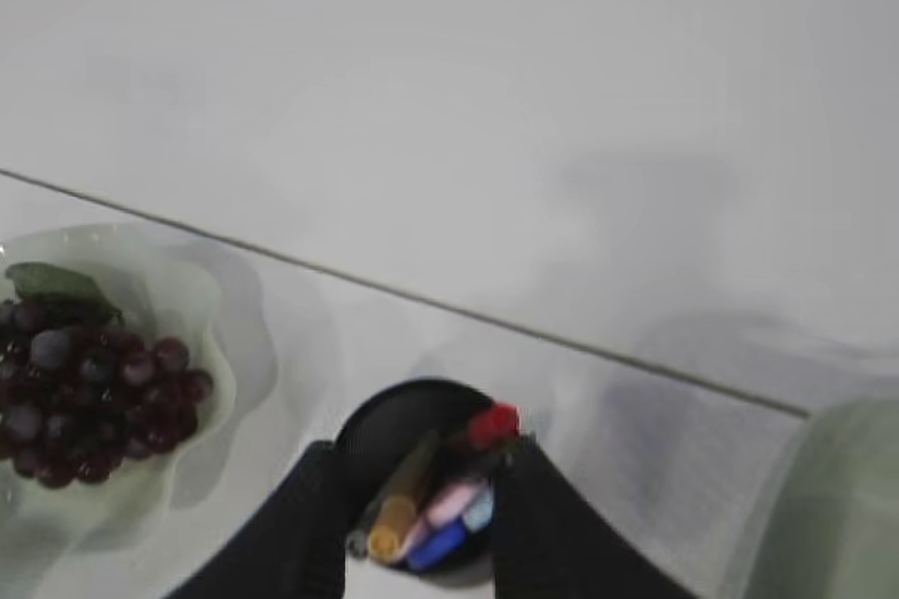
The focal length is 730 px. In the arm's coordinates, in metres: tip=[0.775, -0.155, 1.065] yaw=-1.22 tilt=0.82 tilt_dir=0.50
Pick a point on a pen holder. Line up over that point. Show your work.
Pen holder: pixel (386, 421)
Where the gripper would land: (480, 538)
Gap right in the picture ≈ -0.040 m
Gap up in the picture ≈ 0.051 m
Picture right, in the arm's axes = (cos(yaw), sin(yaw)) = (cos(-1.22), sin(-1.22)) = (0.344, -0.939)
Picture up, in the arm's axes = (-sin(yaw), cos(yaw)) = (0.939, 0.344)
Move = gap right × picture right + gap up × picture up = -0.040 × (0.344, -0.939) + 0.051 × (0.939, 0.344) = (0.034, 0.055) m
Target = tip + move = (0.775, -0.155) + (0.034, 0.055) = (0.809, -0.100) m
Distance to move = √(0.034² + 0.055²) = 0.065 m
Lined up to begin with (within 0.02 m)? 0.065 ≥ 0.02, so no
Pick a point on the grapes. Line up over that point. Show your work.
Grapes: pixel (81, 401)
Where the gripper would land: (480, 538)
Gap right in the picture ≈ -0.198 m
Gap up in the picture ≈ 0.073 m
Picture right, in the arm's axes = (cos(yaw), sin(yaw)) = (cos(-1.22), sin(-1.22)) = (0.344, -0.939)
Picture up, in the arm's axes = (-sin(yaw), cos(yaw)) = (0.939, 0.344)
Move = gap right × picture right + gap up × picture up = -0.198 × (0.344, -0.939) + 0.073 × (0.939, 0.344) = (0.000, 0.211) m
Target = tip + move = (0.775, -0.155) + (0.000, 0.211) = (0.775, 0.056) m
Distance to move = √(0.000² + 0.211²) = 0.211 m
Lined up to begin with (within 0.02 m)? 0.211 ≥ 0.02, so no
